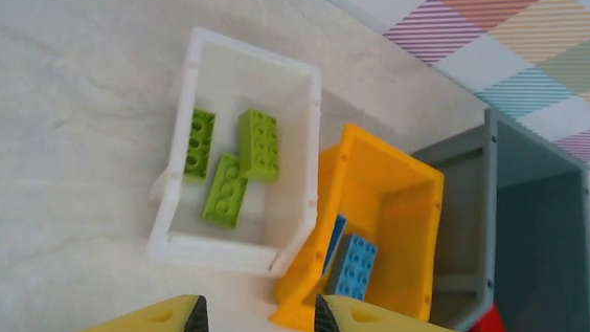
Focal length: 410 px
(1) Suppose the blue brick at pixel (356, 253) stays put and the green brick at pixel (221, 209) is blown toward it. Would the green brick at pixel (221, 209) drift to the right in the photo?
(a) no
(b) yes
Solution: b
(2) Which direction, right or left, would a camera pan that heads away from the orange bin at pixel (386, 192)?
(a) right
(b) left
Solution: b
(3) Would the orange bin at pixel (386, 192) sit on the left once the photo is rotated through 180 degrees?
(a) no
(b) yes
Solution: b
(4) In which direction, rightward or leftward from the camera, would a sideways sweep of the green brick at pixel (221, 209) bring it into contact with the blue brick at pixel (356, 253)?
(a) leftward
(b) rightward
Solution: b
